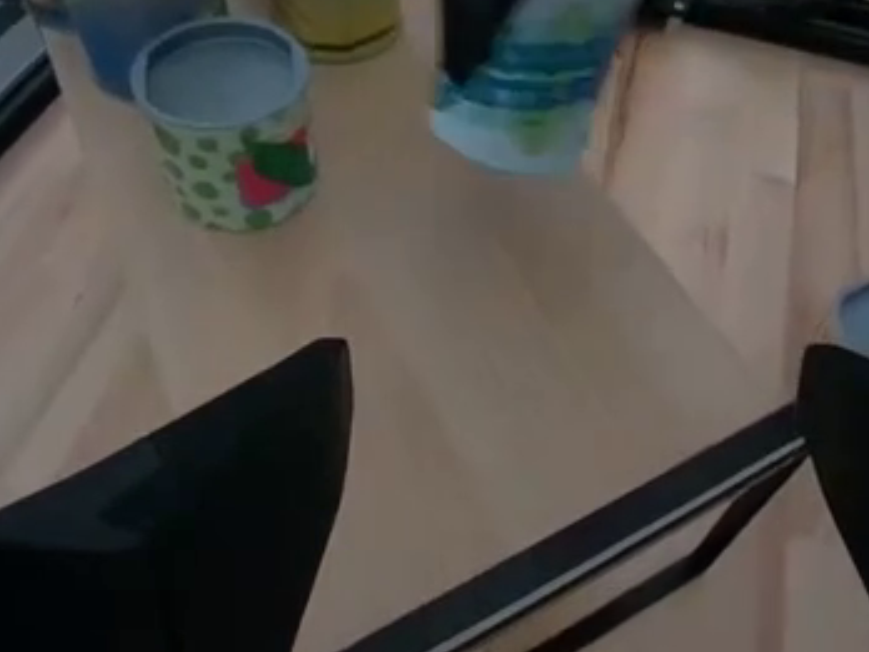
I need to line up with the grey-topped can at 223,68. How far sideways? Answer in a sentence.

Relative to the jaws, the side-to-side position of the grey-topped can at 223,68 is 12.4 centimetres to the left.

wrist camera: gripper needs up or down to point at the grey-topped can at 223,68? Answer in a sentence.

As shown by the wrist cam, the gripper reaches the grey-topped can at 223,68 in aim by moving up.

How far forward until the jaws are level with the grey-topped can at 223,68? Answer in a sentence.

The along-axis distance from the fingertips to the grey-topped can at 223,68 works out to 21.6 centimetres.

